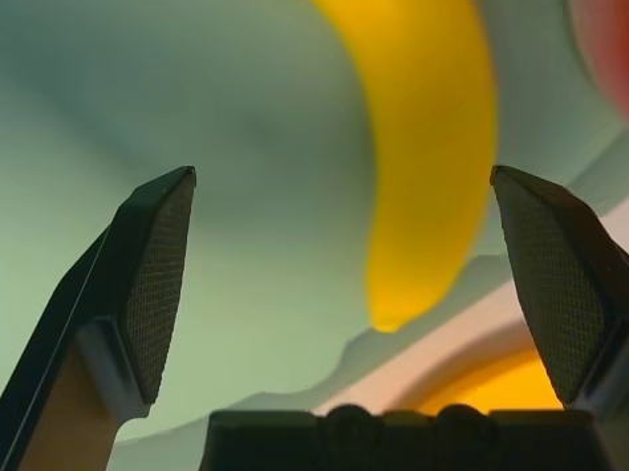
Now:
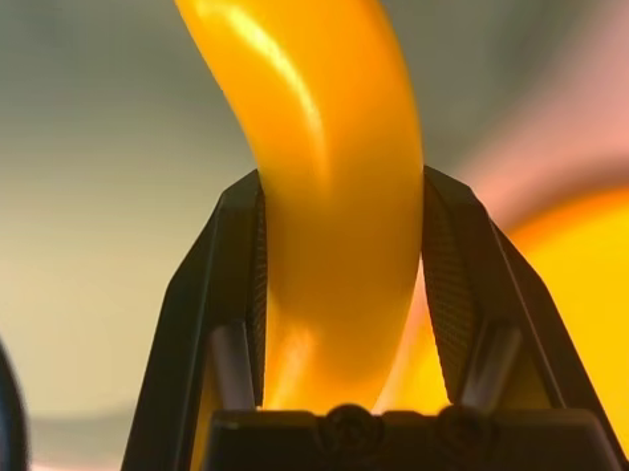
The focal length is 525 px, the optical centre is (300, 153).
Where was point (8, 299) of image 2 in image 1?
[5, 329]
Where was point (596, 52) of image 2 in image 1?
[625, 246]
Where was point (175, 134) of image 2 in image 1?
[255, 214]
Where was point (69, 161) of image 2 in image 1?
hidden
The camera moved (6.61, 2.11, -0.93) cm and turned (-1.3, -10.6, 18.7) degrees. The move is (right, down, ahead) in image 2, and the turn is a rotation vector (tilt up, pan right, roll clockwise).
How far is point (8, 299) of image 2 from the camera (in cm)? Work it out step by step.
Same point in image 1: (5, 329)
Lens distortion: small
With the camera's turn undone = (5, 329) rotated by (1.3, 10.6, -18.7) degrees = (185, 368)
Shift in x = 185 − 8 = 177 px
Pixels from centre = 185 − 300 = -115 px
Depth = (focal length × move right − pixels from centre × move ahead) ÷ shift = (525 × 6.61 − (-115) × (-0.93)) ÷ 177 = (3470.25 − 106.95) ÷ 177 = 3363.3 ÷ 177 = 19.0 cm
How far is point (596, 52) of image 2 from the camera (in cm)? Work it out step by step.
Same point in image 1: (625, 246)
Lens distortion: small
With the camera's turn undone = (625, 246) rotated by (1.3, 10.6, -18.7) degrees = (790, 104)
Shift in x = 790 − 596 = 194 px
Pixels from centre = 790 − 300 = 490 px
Depth = (focal length × move right − pixels from centre × move ahead) ÷ shift = (525 × 6.61 − 490 × (-0.93)) ÷ 194 = (3470.25 − (-455.7)) ÷ 194 = 3925.95 ÷ 194 = 20.2 cm
